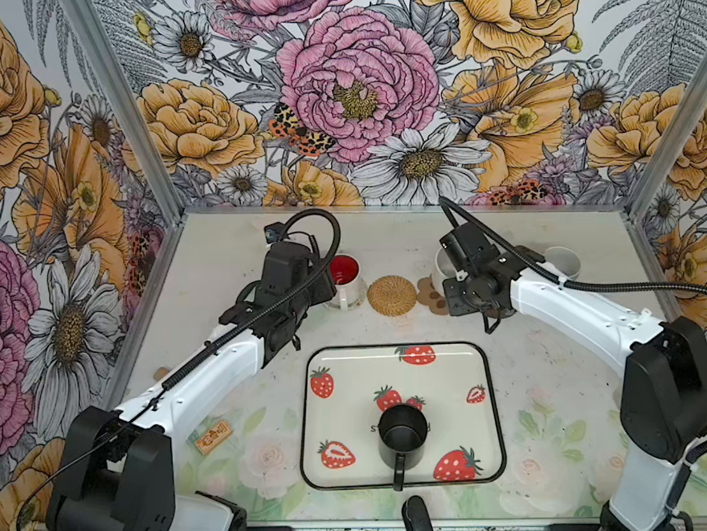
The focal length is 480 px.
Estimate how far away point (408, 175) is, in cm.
121.2
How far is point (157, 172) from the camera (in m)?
1.166
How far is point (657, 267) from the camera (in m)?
1.197
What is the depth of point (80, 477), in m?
0.428
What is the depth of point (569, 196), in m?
1.272
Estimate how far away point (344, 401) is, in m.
0.917
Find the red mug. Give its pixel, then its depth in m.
(349, 283), 0.992 m
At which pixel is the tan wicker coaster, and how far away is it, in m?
(393, 296), 1.070 m
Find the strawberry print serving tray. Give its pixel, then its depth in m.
(347, 387), 0.931 m
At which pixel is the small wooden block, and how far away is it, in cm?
(213, 431), 86.3 cm
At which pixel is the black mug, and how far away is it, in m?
(402, 429), 0.867 m
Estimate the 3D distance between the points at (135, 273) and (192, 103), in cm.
40.4
